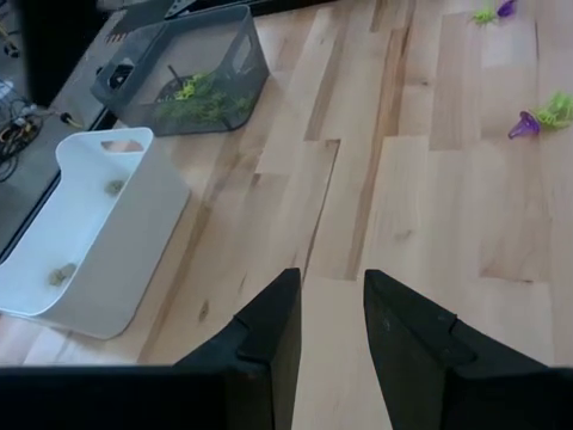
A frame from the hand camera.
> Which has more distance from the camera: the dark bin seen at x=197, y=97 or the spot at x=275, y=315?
The dark bin seen at x=197, y=97 is the farther one.
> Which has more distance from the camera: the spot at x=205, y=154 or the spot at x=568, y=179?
The spot at x=205, y=154 is the farther one.
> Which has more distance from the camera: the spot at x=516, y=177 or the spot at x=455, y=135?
The spot at x=455, y=135 is the farther one.
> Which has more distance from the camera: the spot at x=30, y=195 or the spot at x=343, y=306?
The spot at x=30, y=195 is the farther one.
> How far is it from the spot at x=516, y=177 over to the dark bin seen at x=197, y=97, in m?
roughly 0.329 metres
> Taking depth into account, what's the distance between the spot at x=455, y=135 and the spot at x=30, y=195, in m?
The distance is about 2.532 metres.
